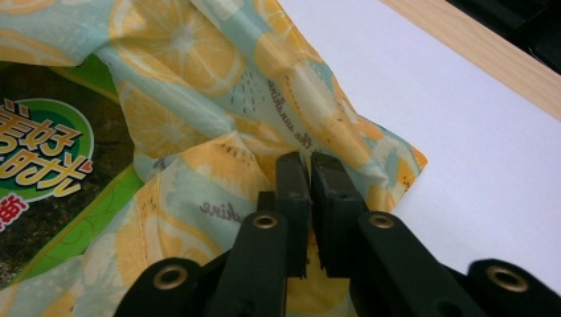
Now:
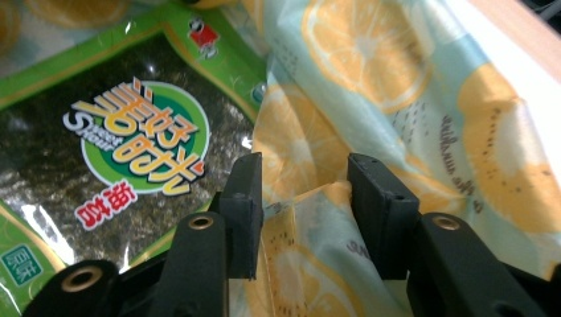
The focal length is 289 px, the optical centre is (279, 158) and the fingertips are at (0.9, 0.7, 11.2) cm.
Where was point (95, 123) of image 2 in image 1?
out of view
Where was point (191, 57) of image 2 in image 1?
[63, 70]
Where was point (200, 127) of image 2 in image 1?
[83, 131]
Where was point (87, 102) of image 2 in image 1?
out of view
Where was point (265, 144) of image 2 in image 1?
[138, 136]
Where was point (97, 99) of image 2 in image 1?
out of view
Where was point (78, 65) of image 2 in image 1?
out of view
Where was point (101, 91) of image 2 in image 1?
out of view
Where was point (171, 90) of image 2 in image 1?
[48, 103]
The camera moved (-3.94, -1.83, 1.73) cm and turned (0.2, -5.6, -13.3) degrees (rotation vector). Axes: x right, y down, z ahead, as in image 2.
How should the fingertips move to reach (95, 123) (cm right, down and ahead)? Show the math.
Match in image 1: out of view, so can't triangulate
Depth: about 11.8 cm
Right of the camera = (x - centre x) * depth / focal length = (95 - 279) * 11.8 / 289 = -7.5 cm
Down from the camera = (y - centre y) * depth / focal length = (123 - 158) * 11.8 / 289 = -1.4 cm
Offset = (right, down, depth) - fingertips = (-7.5, -1.4, 11.8) - (0.9, 0.7, 11.2) = (-8.4, -2.1, 0.6) cm
Between the fingers? no
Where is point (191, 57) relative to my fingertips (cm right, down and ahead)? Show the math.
Match in image 1: (63, 70)
Lens distortion: small
Without the rotation = (63, 70) rotated by (-0.2, 5.6, 13.3) degrees = (128, 35)
Parallax in x = 128 - 191 = -63 px
Pixels from centre = 128 - 279 = -151 px
Depth = (focal length * move right - pixels from centre * move ahead) / parallax = (289 * (-3.94) - (-151) * 1.73) / (-63) = (-1138.66 - (-261.23)) / (-63) = -877.43 / (-63) = 13.9 cm
Right of the camera = (x - centre x) * depth / focal length = (191 - 279) * 13.9 / 289 = -4.2 cm
Down from the camera = (y - centre y) * depth / focal length = (57 - 158) * 13.9 / 289 = -4.9 cm
Offset = (right, down, depth) - fingertips = (-4.2, -4.9, 13.9) - (0.9, 0.7, 11.2) = (-5.1, -5.6, 2.7) cm
Between the fingers? no
